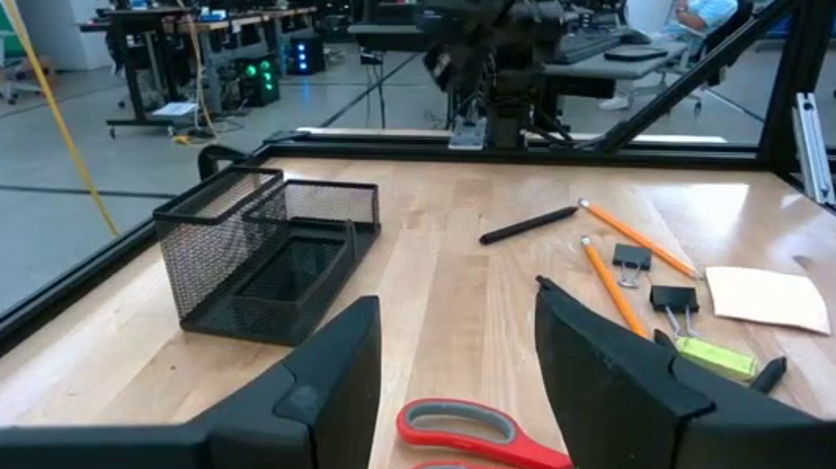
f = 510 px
If someone looks at this photo as it is, which side, right or left, should they search for the green eraser? Format: JSON -> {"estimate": "right"}
Is the green eraser inside a full-height crop that spans from the image's left edge to the gripper? Format: JSON -> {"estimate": "no"}
If a plan requires the binder clip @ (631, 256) to be right of the gripper in the camera view, is that requirement met? Format: JSON -> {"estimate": "yes"}
If you had to nudge the binder clip into the gripper's reach, which direction, right or left, in the camera frame would you nudge it? Format: JSON -> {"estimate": "left"}
Suppose the picture is rotated 270 degrees clockwise. Is the organizer @ (268, 237) then in the bottom or top half? Format: JSON -> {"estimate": "bottom"}
If this photo were flipped upside down, would the binder clip appear above the green eraser? Format: JSON -> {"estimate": "no"}
